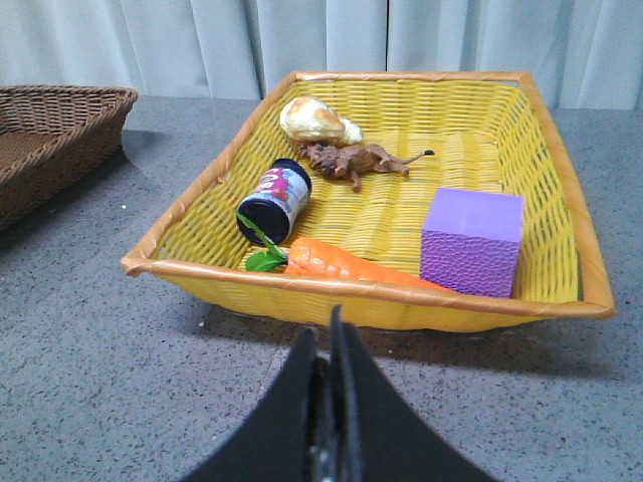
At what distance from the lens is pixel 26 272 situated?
424 millimetres

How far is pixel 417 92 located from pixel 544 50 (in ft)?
0.694

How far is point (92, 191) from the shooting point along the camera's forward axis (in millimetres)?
545

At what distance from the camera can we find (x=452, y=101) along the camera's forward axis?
1.908ft

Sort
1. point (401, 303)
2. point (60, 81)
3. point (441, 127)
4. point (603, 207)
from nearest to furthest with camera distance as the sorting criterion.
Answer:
point (401, 303) → point (603, 207) → point (441, 127) → point (60, 81)

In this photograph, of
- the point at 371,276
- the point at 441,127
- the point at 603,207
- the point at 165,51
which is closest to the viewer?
the point at 371,276

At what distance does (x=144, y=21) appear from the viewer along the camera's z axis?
75.0 centimetres

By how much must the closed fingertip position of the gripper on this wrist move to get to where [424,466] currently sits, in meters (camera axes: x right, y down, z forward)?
(0.010, -0.002, -0.053)

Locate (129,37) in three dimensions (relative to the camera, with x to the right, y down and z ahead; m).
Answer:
(-0.293, -0.297, 0.773)

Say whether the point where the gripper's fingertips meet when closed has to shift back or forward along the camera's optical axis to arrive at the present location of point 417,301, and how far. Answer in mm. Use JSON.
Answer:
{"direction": "forward", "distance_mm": 164}

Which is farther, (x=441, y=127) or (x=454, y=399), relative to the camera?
(x=441, y=127)

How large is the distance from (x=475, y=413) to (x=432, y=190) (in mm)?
253

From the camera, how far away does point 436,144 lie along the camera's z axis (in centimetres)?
57.6

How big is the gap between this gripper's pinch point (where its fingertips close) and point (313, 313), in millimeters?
209

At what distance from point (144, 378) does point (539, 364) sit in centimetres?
25.3

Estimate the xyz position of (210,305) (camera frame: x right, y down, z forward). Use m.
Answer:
(-0.082, 0.058, 0.378)

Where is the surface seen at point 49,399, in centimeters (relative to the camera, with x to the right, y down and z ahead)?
(-16.7, 10.6, 31.1)

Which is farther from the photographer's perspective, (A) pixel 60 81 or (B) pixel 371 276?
(A) pixel 60 81

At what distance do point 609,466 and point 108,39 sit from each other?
83.5 cm

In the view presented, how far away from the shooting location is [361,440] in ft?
0.230

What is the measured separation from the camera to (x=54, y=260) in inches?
17.23

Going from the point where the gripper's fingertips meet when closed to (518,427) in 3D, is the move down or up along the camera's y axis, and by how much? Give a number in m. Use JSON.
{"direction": "down", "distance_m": 0.079}

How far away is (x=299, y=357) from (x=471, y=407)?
0.231 metres

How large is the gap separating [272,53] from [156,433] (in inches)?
23.11

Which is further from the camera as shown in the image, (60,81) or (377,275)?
(60,81)

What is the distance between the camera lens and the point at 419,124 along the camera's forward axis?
597 mm

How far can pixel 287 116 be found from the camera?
516 millimetres
